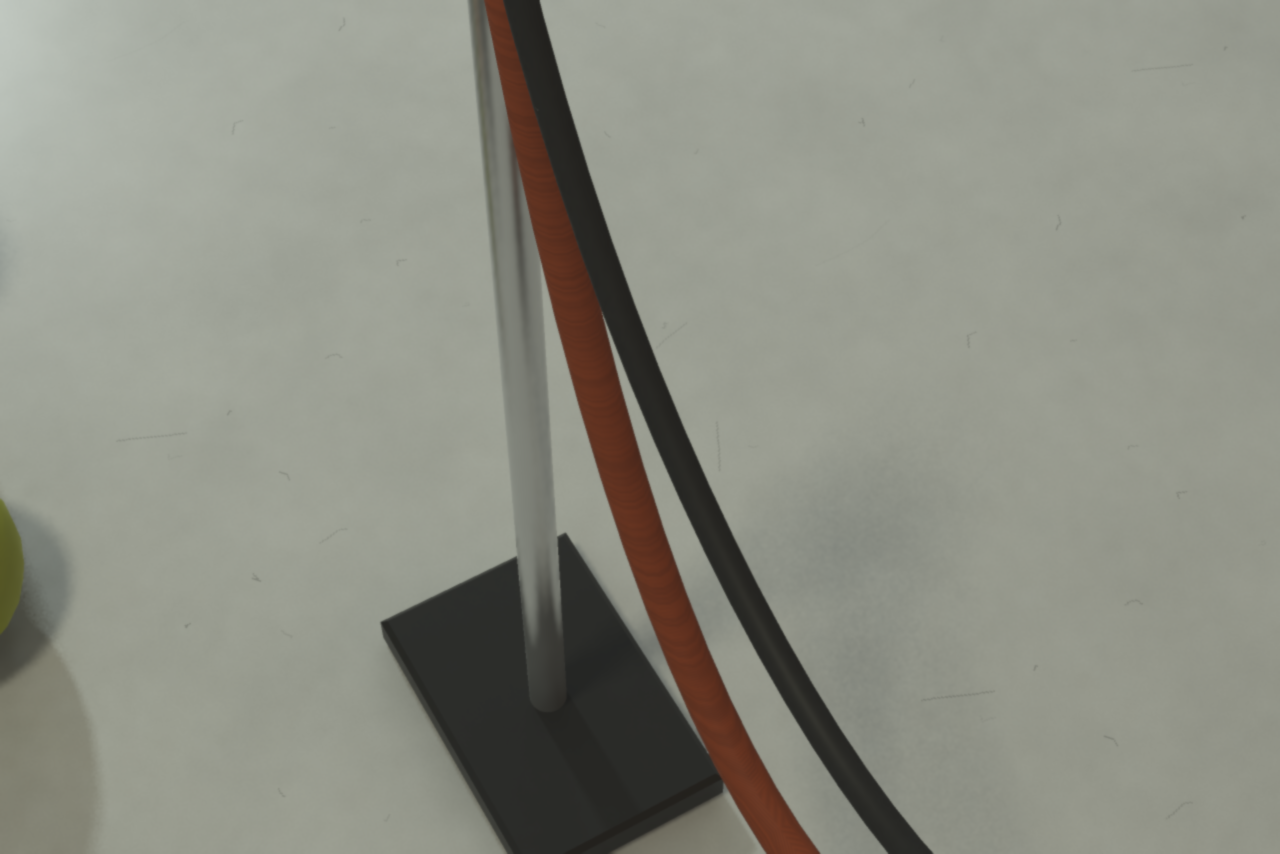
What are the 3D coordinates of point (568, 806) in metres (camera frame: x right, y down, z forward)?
(-0.023, 0.121, 0.731)

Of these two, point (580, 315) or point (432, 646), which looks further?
point (432, 646)

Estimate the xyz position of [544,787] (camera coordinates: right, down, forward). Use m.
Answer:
(-0.031, 0.116, 0.735)

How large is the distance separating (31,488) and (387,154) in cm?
19.5

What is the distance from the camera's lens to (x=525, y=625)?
0.707 metres

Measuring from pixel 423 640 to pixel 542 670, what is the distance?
5.7 centimetres

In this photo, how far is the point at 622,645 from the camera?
0.763 m

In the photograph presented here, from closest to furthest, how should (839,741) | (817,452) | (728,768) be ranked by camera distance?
1. (839,741)
2. (728,768)
3. (817,452)

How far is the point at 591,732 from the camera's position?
0.746 m

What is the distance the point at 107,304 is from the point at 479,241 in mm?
142

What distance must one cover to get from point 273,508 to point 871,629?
0.215 metres

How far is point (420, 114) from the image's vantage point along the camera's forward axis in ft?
2.997

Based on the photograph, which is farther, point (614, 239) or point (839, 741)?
point (614, 239)

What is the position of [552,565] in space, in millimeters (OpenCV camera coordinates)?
(-26, 41, 675)

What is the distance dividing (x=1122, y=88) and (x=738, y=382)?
0.214 metres

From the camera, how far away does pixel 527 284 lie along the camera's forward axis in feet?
1.835

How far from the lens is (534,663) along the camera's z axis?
72.3 cm

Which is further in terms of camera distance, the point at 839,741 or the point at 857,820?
the point at 857,820

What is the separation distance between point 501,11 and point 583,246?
0.054m

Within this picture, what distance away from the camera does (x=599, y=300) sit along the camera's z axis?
0.498m

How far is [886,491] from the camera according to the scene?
81.5cm

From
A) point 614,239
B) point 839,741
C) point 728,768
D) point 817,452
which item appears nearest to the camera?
point 839,741

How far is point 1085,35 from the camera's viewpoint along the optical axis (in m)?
0.937
